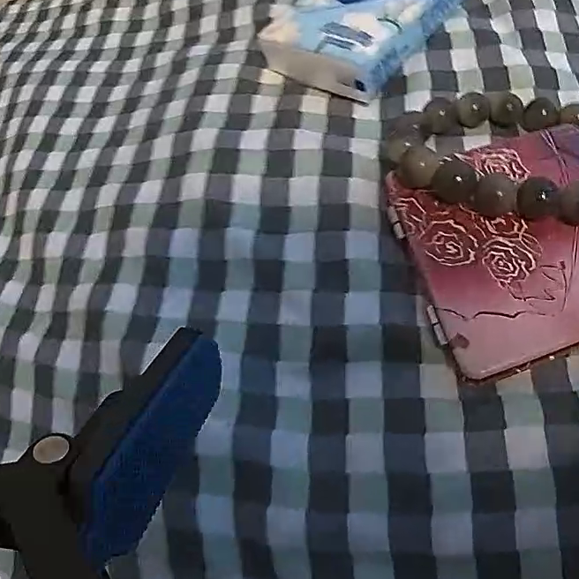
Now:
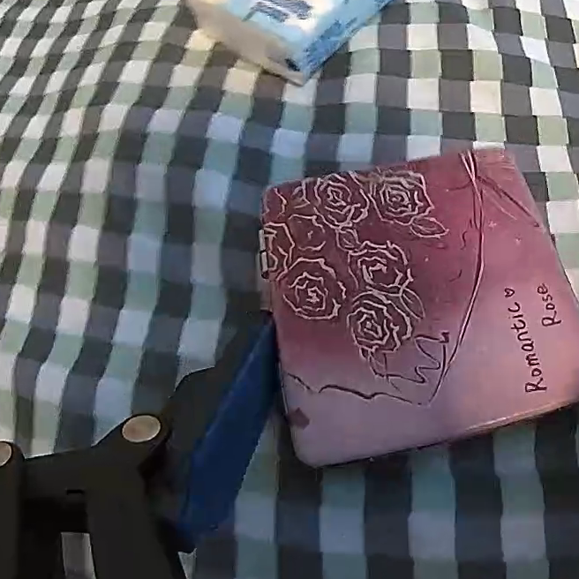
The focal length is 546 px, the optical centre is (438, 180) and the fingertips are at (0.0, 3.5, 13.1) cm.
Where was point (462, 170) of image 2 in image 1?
[545, 145]
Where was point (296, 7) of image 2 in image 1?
[359, 37]
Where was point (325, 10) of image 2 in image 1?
[383, 38]
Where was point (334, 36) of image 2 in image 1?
[392, 60]
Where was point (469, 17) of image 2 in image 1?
[500, 39]
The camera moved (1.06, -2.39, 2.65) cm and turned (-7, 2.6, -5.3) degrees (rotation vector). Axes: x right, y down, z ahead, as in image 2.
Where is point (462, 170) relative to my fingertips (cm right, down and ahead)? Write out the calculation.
Match in image 1: (545, 145)
Lens distortion: small
With the camera's turn undone = (545, 145) rotated by (7, -2.6, 5.3) degrees = (527, 87)
Parallax in y = 87 − 170 = -83 px
Pixels from centre = 87 − 180 = -93 px
Depth = (focal length × move down − pixels from centre × move ahead) / parallax = (546 × (-2.39) − (-93) × 2.65) / (-83) = (-1304.94 − (-246.45)) / (-83) = -1058.49 / (-83) = 12.8 cm
Right of the camera = (x − centre x) × depth / focal length = (462 − 438) × 12.8 / 546 = 0.6 cm
Down from the camera = (y − centre y) × depth / focal length = (170 − 180) × 12.8 / 546 = -0.2 cm
Offset = (right, down, depth) − fingertips = (0.6, -0.2, 12.8) − (0.0, 3.5, 13.1) = (0.6, -3.7, -0.3) cm
Between the fingers? no
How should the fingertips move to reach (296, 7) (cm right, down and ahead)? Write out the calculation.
Match in image 1: (359, 37)
Lens distortion: too large to triangulate
Depth by eye ≈ 14.6 cm
Right of the camera ≈ -4.0 cm
Down from the camera ≈ -4.9 cm
Offset = (right, down, depth) − fingertips = (-4.0, -4.9, 14.6) − (0.0, 3.5, 13.1) = (-4.0, -8.4, 1.5) cm
Between the fingers? no
